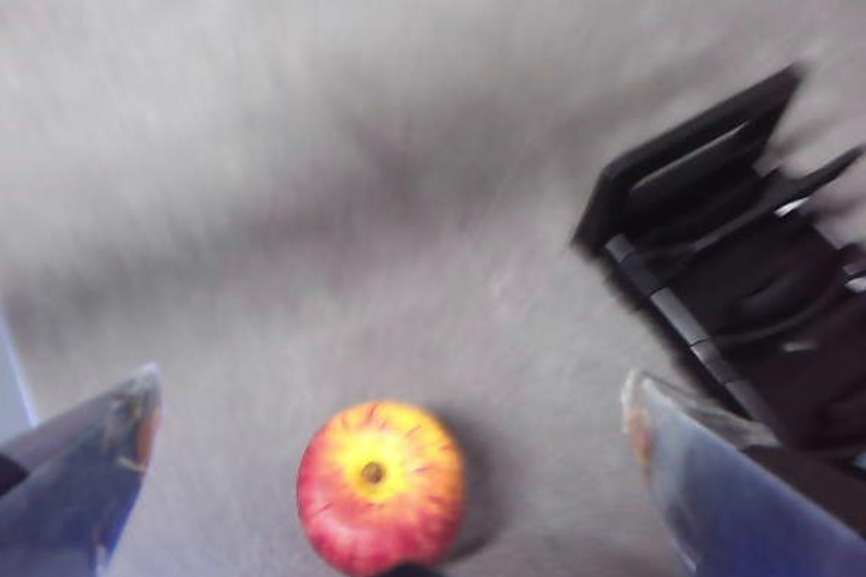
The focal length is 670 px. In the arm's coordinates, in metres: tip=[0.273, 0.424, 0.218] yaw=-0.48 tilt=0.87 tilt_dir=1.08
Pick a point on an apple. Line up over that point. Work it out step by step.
Apple: at (382, 484)
Going straight down, the gripper lands at: (387, 505)
Gap right in the picture ≈ -0.002 m
Gap up in the picture ≈ 0.008 m
Picture right, in the arm's axes = (cos(yaw), sin(yaw)) = (cos(-0.48), sin(-0.48)) = (0.887, -0.462)
Picture up, in the arm's axes = (-sin(yaw), cos(yaw)) = (0.462, 0.887)
Move = gap right × picture right + gap up × picture up = -0.002 × (0.887, -0.462) + 0.008 × (0.462, 0.887) = (0.002, 0.008) m
Goal = tip + move = (0.273, 0.424) + (0.002, 0.008) = (0.275, 0.432) m
Distance to move = √(0.002² + 0.008²) = 0.008 m
Lined up to begin with (within 0.02 m)? 0.008 < 0.02, so yes
